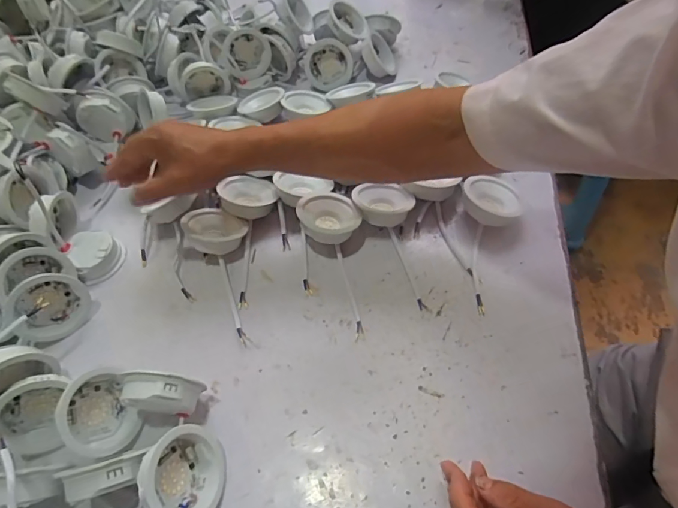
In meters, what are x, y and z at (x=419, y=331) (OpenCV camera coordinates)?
(0.081, 0.077, 0.424)

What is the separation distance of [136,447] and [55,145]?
0.384 meters

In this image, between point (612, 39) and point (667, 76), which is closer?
point (667, 76)

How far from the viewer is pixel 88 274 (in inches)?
18.75

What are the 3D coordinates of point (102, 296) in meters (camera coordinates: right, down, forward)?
(-0.260, 0.047, 0.467)

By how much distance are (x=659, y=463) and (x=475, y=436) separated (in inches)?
5.17

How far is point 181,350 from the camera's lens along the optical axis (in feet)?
1.392

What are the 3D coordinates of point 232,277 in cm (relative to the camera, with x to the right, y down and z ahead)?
(-11.9, 2.6, 47.5)

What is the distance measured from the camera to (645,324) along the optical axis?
1.190 meters

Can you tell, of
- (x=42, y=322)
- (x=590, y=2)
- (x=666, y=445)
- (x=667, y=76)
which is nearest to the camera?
(x=667, y=76)

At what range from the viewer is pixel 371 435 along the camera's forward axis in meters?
0.373

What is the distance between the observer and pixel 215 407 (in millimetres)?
395

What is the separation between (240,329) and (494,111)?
1.004ft

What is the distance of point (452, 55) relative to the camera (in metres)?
0.685

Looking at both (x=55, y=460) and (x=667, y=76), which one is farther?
(x=55, y=460)

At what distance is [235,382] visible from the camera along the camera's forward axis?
0.406m

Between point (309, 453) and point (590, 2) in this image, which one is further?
point (590, 2)

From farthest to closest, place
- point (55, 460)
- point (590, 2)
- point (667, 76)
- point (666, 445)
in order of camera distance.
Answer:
point (590, 2)
point (55, 460)
point (666, 445)
point (667, 76)

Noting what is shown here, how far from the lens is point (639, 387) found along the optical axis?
1.544 ft

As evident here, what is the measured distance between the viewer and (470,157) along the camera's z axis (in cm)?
37.6

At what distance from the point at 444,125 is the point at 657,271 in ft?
4.134

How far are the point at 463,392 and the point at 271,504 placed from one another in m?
0.190

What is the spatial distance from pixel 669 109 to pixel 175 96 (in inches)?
24.85
